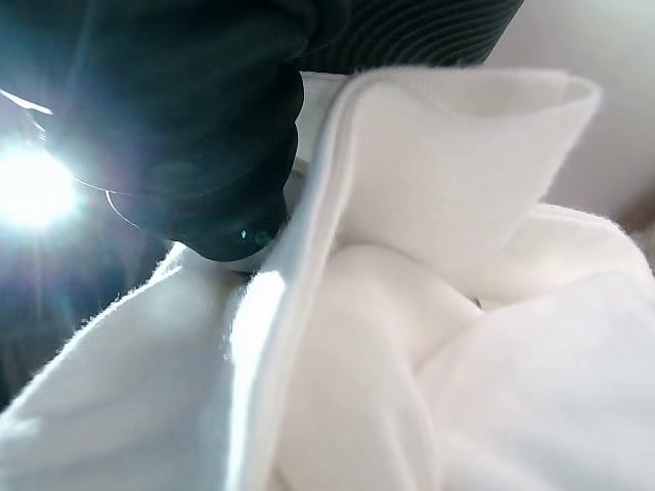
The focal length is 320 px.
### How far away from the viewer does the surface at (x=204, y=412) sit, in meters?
approximately 0.073 meters

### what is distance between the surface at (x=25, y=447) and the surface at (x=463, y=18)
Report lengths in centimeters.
approximately 19.4 centimeters

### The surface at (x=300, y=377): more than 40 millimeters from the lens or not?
yes

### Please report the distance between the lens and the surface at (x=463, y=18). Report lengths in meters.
approximately 0.130 meters

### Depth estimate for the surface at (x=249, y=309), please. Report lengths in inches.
approximately 3.1 inches

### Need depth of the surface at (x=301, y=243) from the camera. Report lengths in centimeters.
approximately 7.5 centimeters

